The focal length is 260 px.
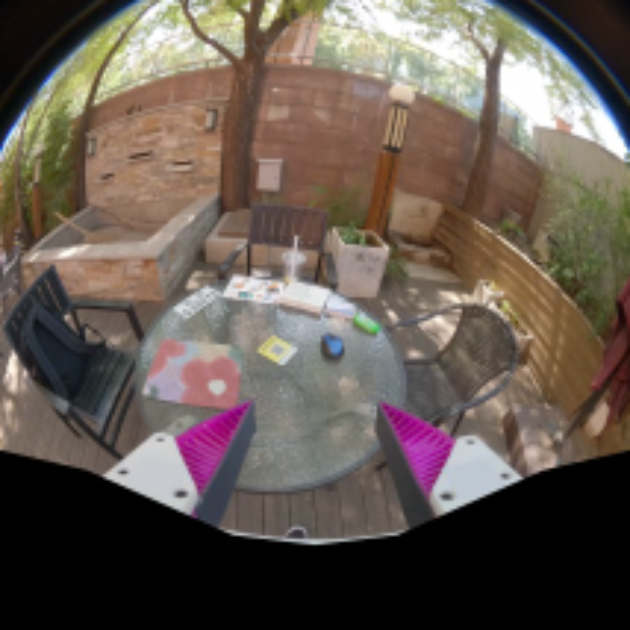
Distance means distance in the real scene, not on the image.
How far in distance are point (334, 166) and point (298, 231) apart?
91.25 inches

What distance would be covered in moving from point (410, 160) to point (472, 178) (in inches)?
37.72

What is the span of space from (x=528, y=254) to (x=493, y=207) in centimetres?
130.4

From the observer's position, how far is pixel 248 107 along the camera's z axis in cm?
235.3

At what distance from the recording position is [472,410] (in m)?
1.469

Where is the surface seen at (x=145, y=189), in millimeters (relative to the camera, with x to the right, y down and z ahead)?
(-2452, -1797, 2776)

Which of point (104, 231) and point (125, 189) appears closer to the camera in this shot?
point (125, 189)

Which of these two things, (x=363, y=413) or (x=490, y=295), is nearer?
(x=363, y=413)

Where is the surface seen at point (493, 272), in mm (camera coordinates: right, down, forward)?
(2066, -488, 2433)

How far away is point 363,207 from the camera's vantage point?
3.561 meters

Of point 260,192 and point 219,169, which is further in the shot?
point 260,192

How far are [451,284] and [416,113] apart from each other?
8.359 ft

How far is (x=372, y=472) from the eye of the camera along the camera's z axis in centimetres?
111.4

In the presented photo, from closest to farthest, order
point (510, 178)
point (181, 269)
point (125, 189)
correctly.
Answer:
point (181, 269) < point (125, 189) < point (510, 178)

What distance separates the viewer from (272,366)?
671 millimetres

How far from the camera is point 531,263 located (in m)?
1.820

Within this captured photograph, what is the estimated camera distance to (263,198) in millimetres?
3378

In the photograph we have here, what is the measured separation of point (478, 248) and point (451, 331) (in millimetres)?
1338

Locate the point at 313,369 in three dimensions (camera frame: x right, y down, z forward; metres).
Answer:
(-0.004, 0.147, 0.686)

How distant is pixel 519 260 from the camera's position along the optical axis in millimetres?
1989

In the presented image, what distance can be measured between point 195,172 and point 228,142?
0.624 meters

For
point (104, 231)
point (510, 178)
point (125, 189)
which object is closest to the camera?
point (125, 189)

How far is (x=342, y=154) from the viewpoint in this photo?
120.63 inches
